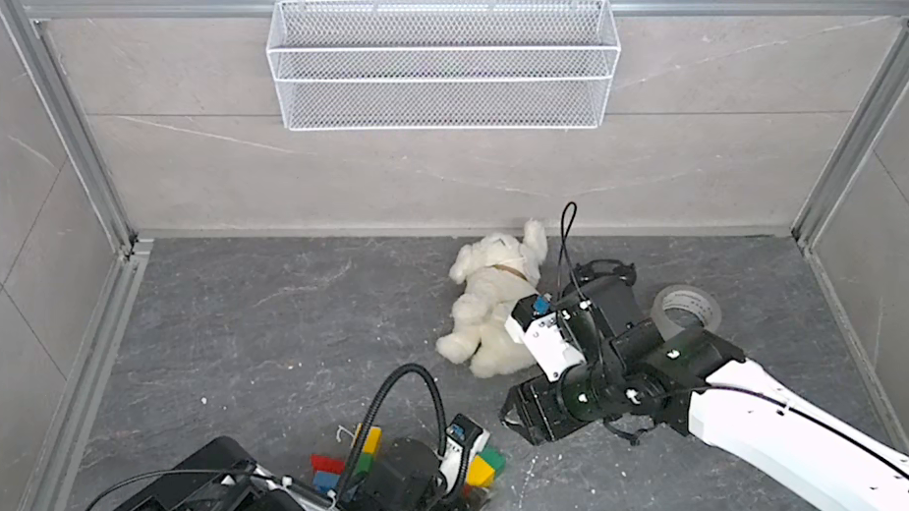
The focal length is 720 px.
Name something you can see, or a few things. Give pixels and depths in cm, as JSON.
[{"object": "white plush dog toy", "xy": [491, 268], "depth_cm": 107.2}]
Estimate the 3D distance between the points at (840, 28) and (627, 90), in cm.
28.9
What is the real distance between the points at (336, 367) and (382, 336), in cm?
8.4
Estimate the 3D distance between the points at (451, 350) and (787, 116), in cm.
62.1
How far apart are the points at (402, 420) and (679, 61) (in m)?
0.647
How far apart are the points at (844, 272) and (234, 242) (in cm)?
102.8
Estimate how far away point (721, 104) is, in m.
1.078
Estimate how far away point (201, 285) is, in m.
1.165
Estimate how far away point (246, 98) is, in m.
1.057
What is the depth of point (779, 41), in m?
1.001
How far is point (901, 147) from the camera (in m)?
1.052
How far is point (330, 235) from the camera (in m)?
1.244
